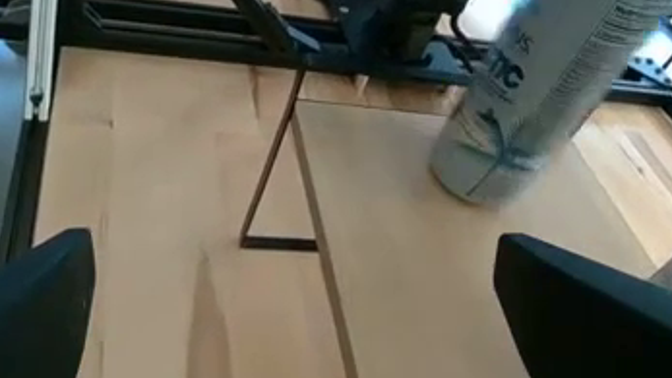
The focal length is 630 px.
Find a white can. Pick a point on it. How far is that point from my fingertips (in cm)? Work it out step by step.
Where the fingertips would meet: pixel (313, 253), depth: about 10.9 cm
White can: pixel (549, 39), depth: about 29.4 cm
Ahead = object depth - fingertip depth = 29.4 - 10.9 = 18.5 cm
Right of the fingertips: about 12.9 cm
Down from the fingertips: about -6.8 cm
Total distance = sqrt(ahead^2 + right^2 + down^2) = sqrt(18.5^2 + 12.9^2 + (-6.8)^2) = 23.6 cm
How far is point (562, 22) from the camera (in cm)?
28.7
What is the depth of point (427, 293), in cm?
30.0
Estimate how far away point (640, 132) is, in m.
0.727
